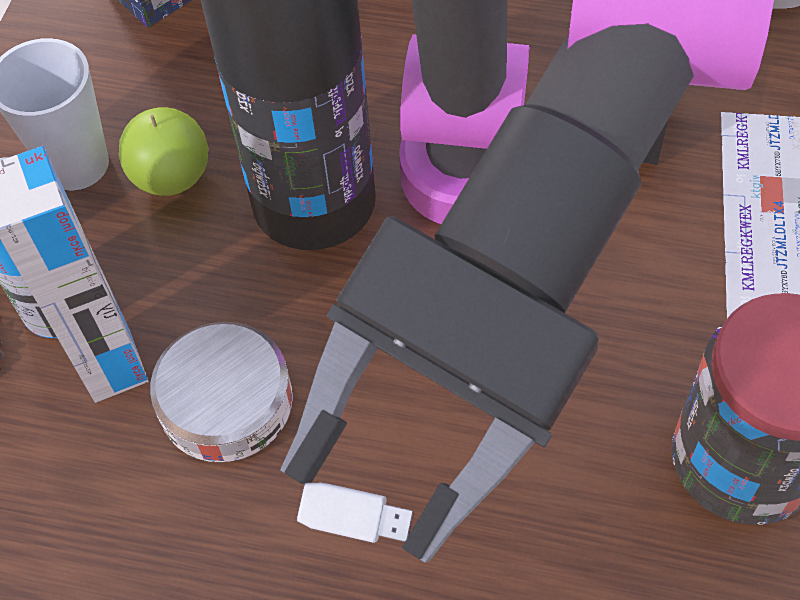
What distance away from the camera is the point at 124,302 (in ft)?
2.651

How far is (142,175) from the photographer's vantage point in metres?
0.815

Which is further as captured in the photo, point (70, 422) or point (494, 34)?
point (70, 422)

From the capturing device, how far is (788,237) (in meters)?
0.815

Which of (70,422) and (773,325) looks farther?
(70,422)

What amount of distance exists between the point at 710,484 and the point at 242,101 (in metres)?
0.350

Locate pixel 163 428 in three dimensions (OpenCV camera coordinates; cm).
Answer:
(-14.7, 8.0, 74.6)

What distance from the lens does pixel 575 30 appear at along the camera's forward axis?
0.466 m

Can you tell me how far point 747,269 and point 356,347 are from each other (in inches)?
16.42

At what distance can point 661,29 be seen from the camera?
459 millimetres

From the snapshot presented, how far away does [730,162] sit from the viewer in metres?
0.849

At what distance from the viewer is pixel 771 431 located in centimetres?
61.0

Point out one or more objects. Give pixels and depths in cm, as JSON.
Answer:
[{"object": "can", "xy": [222, 391], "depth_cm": 73.1}, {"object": "cup", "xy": [60, 126], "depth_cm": 78.9}]

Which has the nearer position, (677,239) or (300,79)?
(300,79)

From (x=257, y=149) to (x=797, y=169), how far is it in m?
0.382

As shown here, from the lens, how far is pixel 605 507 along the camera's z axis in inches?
28.39

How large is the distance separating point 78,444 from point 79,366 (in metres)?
0.058

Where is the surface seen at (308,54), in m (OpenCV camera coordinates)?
(-0.051, -0.136, 0.662)
